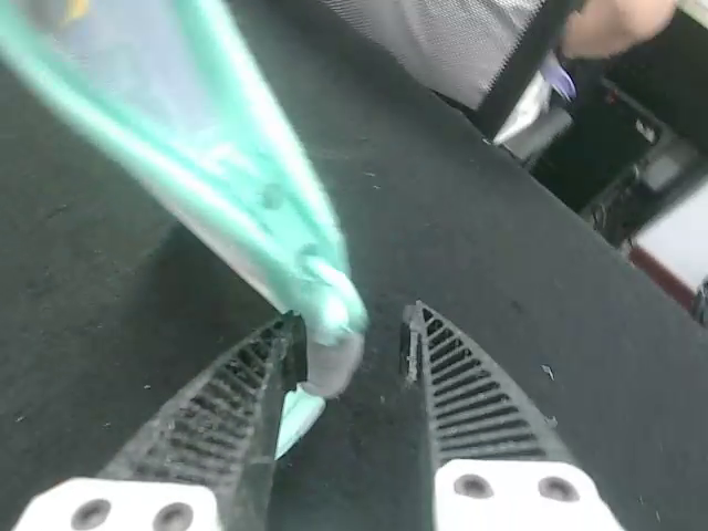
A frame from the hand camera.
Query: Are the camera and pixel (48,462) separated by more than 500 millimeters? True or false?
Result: False
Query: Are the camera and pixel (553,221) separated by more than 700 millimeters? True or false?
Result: False
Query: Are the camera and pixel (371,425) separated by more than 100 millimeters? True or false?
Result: True
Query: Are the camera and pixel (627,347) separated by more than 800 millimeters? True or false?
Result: False
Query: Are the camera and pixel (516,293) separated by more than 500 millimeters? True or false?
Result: False
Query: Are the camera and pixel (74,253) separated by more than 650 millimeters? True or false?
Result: False
